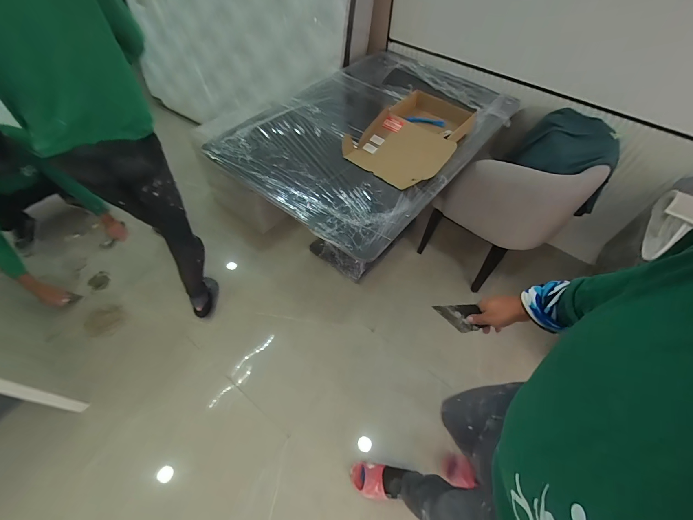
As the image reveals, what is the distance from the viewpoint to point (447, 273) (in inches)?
69.00

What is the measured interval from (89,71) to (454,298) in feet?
5.581

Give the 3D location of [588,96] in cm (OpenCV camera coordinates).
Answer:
(125.3, -84.4, 158.2)

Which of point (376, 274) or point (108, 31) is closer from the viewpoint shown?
point (108, 31)

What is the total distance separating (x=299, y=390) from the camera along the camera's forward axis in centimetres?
138.2

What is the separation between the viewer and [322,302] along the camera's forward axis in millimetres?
1564

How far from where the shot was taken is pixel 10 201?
5.626 ft

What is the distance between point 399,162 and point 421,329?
0.800 metres

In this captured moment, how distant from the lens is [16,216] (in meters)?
1.717

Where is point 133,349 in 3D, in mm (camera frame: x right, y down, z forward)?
(-1019, 427, 1462)

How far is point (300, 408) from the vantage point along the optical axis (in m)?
1.342

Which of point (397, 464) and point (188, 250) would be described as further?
point (188, 250)

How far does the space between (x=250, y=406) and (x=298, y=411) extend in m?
0.205

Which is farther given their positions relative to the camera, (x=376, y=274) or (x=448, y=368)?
(x=376, y=274)

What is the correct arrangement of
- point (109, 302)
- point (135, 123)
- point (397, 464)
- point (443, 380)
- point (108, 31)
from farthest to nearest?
point (109, 302)
point (443, 380)
point (397, 464)
point (135, 123)
point (108, 31)

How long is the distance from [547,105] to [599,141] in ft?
1.000

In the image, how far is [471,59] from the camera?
4.933ft

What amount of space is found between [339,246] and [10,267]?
1.646 metres

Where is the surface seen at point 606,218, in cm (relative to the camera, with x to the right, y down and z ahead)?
(119.9, -19.1, 141.4)

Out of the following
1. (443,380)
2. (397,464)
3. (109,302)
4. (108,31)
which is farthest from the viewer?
(109,302)

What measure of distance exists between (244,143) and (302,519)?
142.2 centimetres

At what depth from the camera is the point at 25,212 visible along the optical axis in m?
1.770

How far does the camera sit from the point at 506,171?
1099 millimetres
